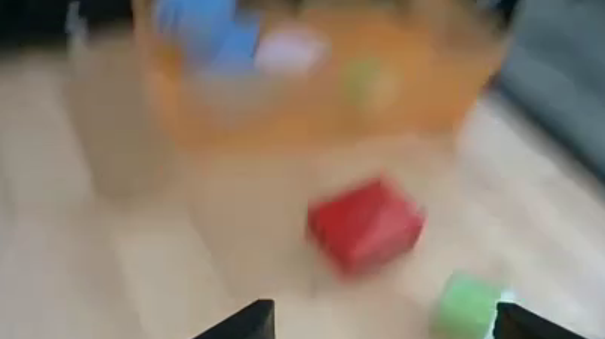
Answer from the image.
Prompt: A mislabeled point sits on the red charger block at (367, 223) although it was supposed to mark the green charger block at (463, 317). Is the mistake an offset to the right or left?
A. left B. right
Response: A.

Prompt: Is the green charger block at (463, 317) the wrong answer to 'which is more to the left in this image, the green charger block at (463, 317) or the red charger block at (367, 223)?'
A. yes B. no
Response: A.

